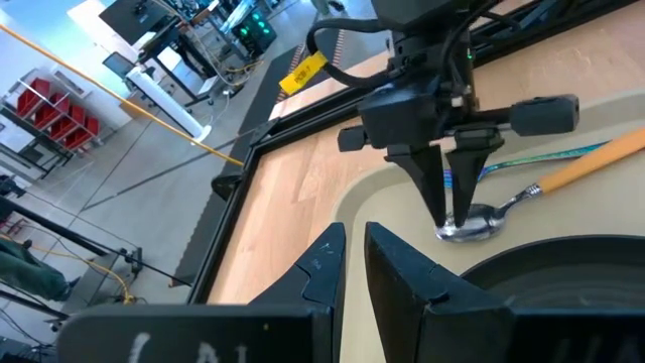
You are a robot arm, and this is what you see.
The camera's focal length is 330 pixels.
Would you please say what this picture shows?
A robot gripper is reaching down to a metal spoon with an orange handle, seen from a camera mounted on another gripper.
Let me know the depth of the surface at (357, 343). (Unit: cm) Just the number.
30
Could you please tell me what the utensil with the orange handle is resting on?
It is resting on a beige tray-like surface.
What's the length of the vector from the surface at (24, 321) to the spoon at pixel (533, 192)? (Unit: cm) Just the number.
400
Which lies at the greater depth: the surface at (294, 129) or the surface at (586, 170)?
surface at (294, 129)
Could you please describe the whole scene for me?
Two black grippers are over a wooden table, where a beige tray-like surface holds a spoon with an orange handle, another utensil with a shiny bluish handle and a round, dark pan-like object. One gripper is at the spoon, while the other's jaws are at the bottom of the view. The tilted background shows a room with a grey floor, red bins on a rack, cables and other equipment.
